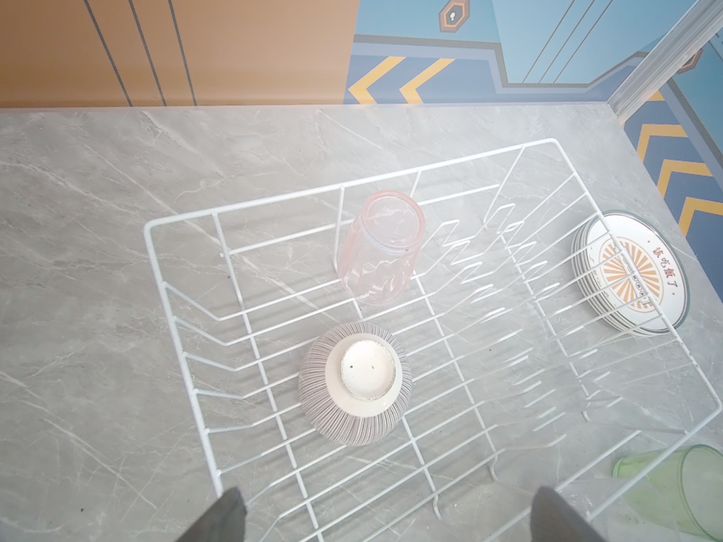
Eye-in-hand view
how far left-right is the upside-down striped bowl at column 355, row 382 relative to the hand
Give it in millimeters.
My estimate is 27mm to the left.
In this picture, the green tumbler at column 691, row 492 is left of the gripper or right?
The answer is right.
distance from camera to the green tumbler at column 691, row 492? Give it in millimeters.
Looks like 344mm.
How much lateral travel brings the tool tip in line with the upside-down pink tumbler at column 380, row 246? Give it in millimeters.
Something like 4mm to the left.
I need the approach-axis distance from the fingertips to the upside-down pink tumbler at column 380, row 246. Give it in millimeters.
243mm.
